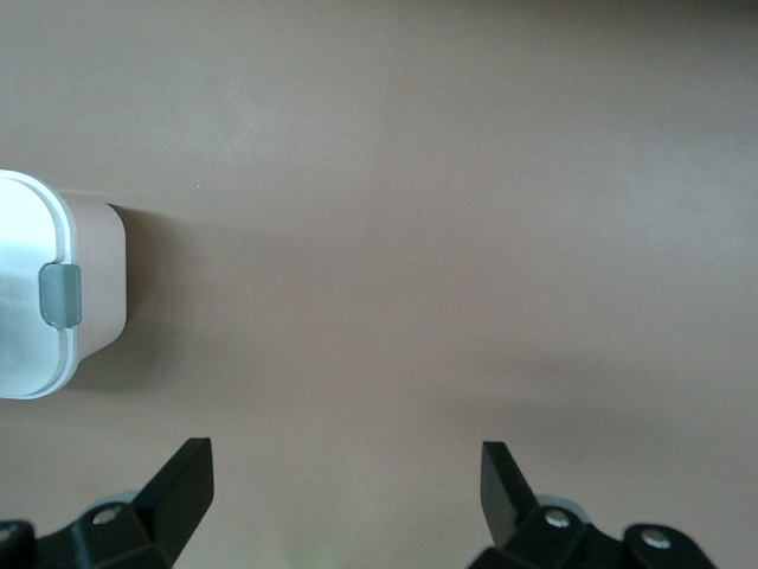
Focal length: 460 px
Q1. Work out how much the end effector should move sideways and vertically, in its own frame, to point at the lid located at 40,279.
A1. left: 322 mm, up: 34 mm

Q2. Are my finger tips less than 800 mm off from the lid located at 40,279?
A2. yes

